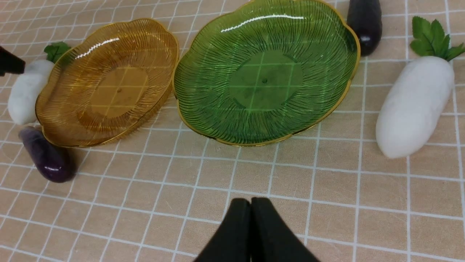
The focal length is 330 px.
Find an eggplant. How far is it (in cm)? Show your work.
Position in the image: (364, 15)
Edges: (351, 28), (381, 28)
Size in pixels = 381 - 351 = 30 px
Actual size ≈ 3.6 cm
Distance = focal length * actual size / size in pixels = 330 * 3.6 / 30 = 39.6 cm
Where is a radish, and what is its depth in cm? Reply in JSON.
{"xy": [419, 95], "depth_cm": 34.6}
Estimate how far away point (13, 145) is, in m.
0.534
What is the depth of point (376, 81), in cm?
41.2
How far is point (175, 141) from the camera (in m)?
0.445
